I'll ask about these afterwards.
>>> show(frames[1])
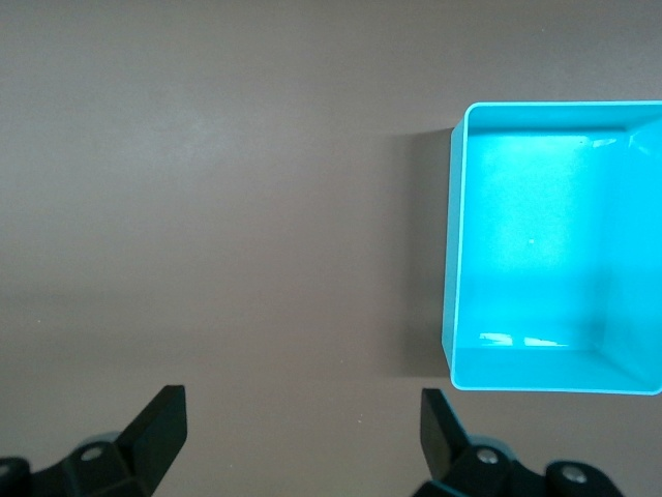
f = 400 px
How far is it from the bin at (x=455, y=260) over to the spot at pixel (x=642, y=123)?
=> 281 millimetres
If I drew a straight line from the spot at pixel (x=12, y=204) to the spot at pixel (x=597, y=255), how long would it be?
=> 804 millimetres
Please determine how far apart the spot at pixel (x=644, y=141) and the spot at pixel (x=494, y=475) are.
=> 542 millimetres
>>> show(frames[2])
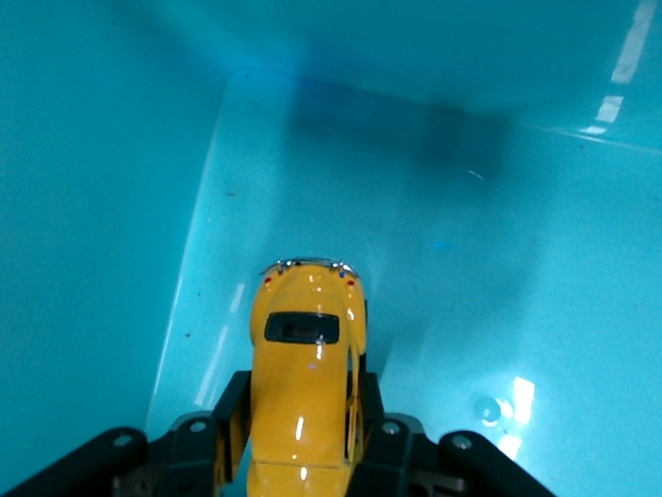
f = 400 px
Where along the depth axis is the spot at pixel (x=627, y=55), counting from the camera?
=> 106 millimetres
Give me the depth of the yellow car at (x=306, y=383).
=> 138 millimetres
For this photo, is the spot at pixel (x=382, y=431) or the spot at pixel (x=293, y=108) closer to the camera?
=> The spot at pixel (x=382, y=431)
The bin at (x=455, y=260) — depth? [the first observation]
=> 468 millimetres
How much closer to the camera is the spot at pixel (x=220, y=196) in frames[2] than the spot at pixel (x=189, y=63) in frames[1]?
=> 325 millimetres
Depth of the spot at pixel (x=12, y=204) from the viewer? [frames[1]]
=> 557 millimetres
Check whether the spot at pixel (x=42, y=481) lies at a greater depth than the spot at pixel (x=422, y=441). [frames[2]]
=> No
